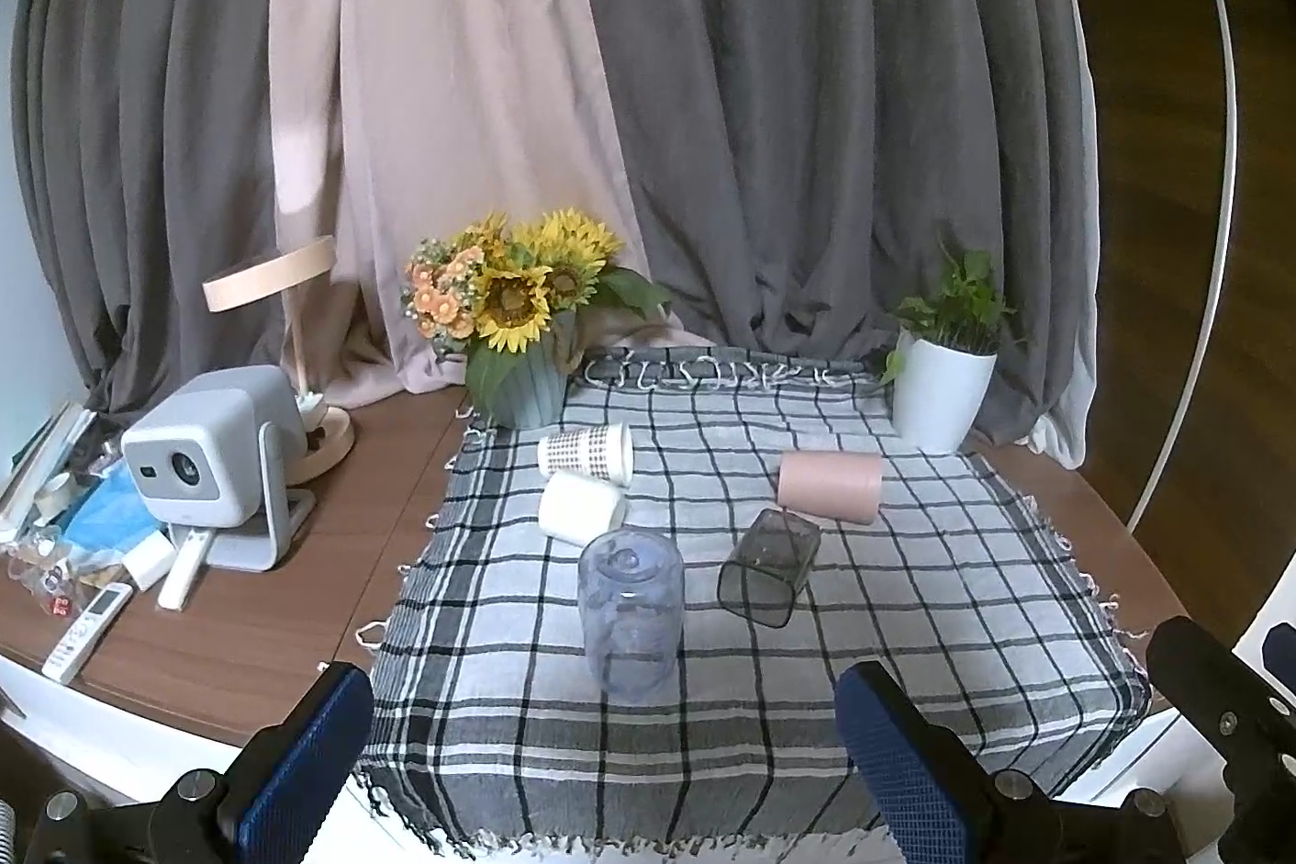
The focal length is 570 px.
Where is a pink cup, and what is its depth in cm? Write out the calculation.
Position in the image: (829, 485)
Opposite edges: (826, 519), (833, 450)
Size in the image = √((833 − 826)² + (519 − 450)²) = 69 px
Real size ≈ 7.0 cm
Distance = focal length × real size ÷ size in the image = 570 × 7.0 ÷ 69 = 57.8 cm
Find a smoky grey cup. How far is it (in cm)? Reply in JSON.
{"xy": [769, 567], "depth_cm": 49.3}
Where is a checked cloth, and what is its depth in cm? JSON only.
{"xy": [931, 617], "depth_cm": 44.3}
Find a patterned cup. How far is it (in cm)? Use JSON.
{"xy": [585, 453], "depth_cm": 58.7}
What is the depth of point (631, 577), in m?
0.340
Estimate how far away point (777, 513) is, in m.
0.518
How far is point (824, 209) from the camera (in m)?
0.636
